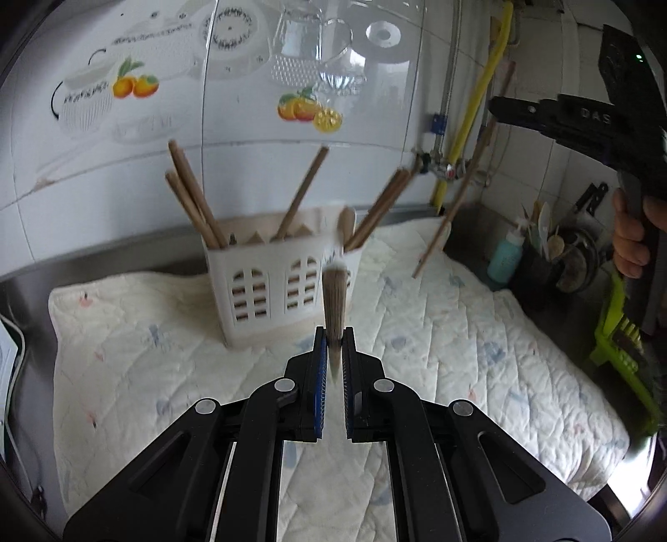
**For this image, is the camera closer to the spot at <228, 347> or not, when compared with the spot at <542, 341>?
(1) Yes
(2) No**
(1)

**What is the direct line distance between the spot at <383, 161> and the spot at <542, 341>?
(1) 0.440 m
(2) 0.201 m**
(1)

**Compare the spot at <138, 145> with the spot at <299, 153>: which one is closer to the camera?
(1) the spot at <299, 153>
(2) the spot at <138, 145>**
(2)

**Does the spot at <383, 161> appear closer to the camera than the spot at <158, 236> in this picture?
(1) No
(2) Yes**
(1)

